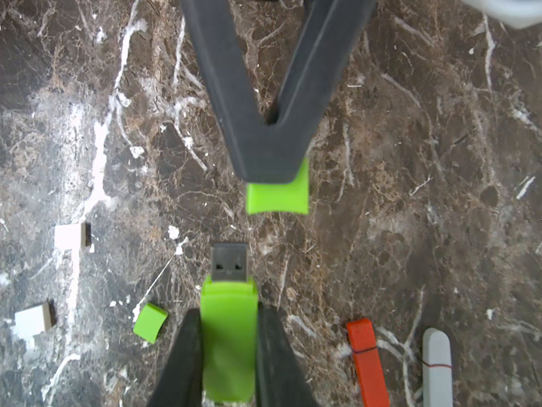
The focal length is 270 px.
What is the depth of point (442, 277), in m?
0.215
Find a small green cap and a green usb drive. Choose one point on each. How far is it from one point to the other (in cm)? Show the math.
Small green cap: pixel (268, 196), depth ≈ 8.0 cm
Green usb drive: pixel (230, 297), depth ≈ 8.8 cm
Difference in the image plane ≈ 3.3 cm
Depth difference = 8.8 - 8.0 = 0.8 cm
Straight-line distance = √(difference in the image plane² + depth difference²) = √(3.3² + 0.8²) = 3.4 cm
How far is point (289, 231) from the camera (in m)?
0.210
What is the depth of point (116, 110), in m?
0.212
